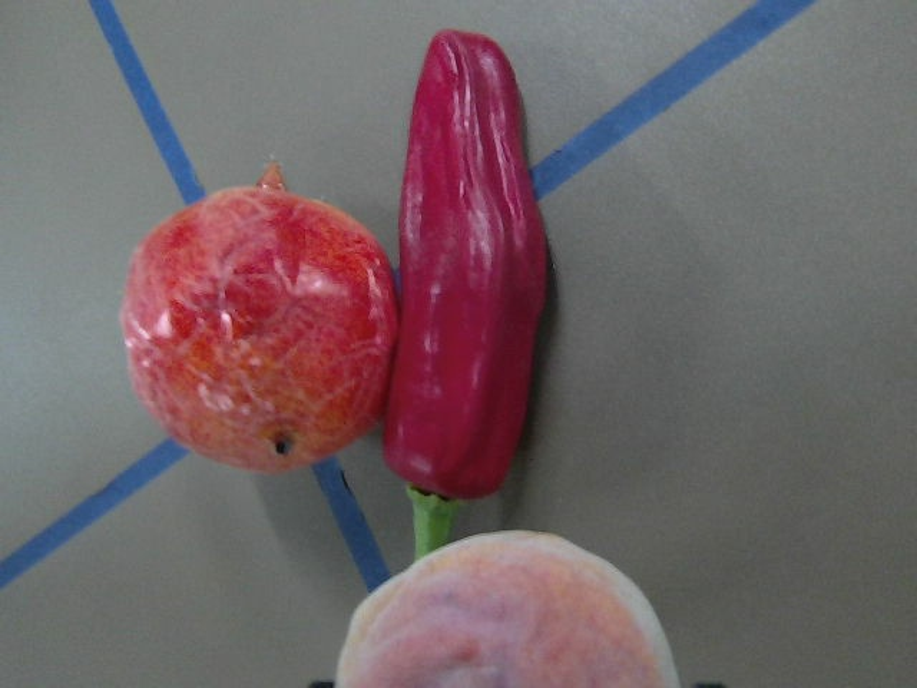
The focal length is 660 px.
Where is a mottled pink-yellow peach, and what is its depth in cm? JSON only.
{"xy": [513, 608], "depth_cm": 13.9}
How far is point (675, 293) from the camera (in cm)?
18.7
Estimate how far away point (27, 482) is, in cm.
27.8
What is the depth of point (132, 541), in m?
0.254
